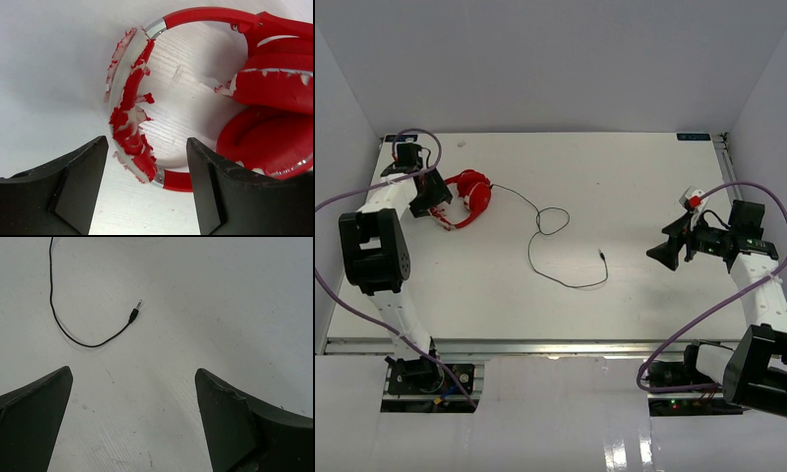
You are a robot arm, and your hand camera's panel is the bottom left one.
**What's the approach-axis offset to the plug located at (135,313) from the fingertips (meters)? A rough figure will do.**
0.16m more.

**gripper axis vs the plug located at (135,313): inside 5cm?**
no

